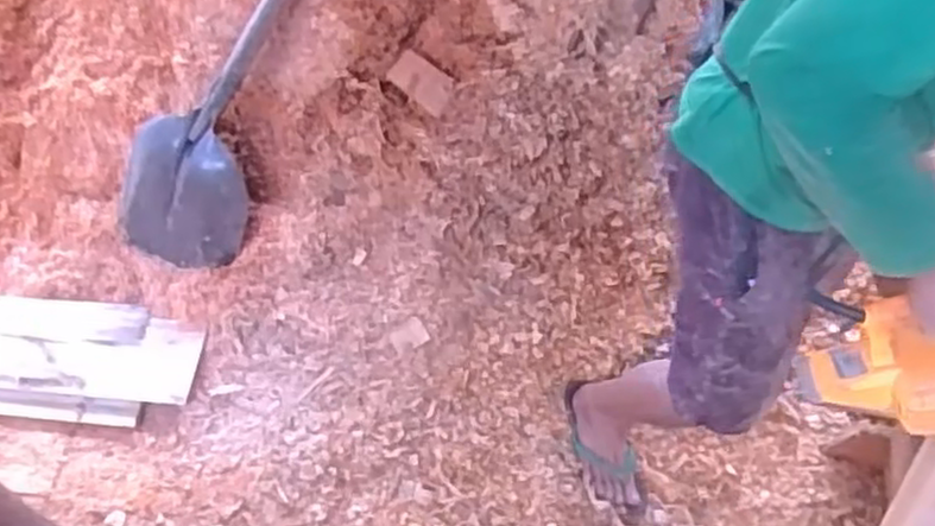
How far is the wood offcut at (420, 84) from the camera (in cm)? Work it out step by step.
Edge pixels: (393, 63), (450, 105)
Physical size ≈ 13.8 cm
Size in pixels = sqrt((450 - 393)^2 + (105 - 63)^2) = 71 px
Focal length ≈ 860 px
Depth = focal length * physical size / size in pixels = 860 * 13.8 / 71 = 167.2 cm
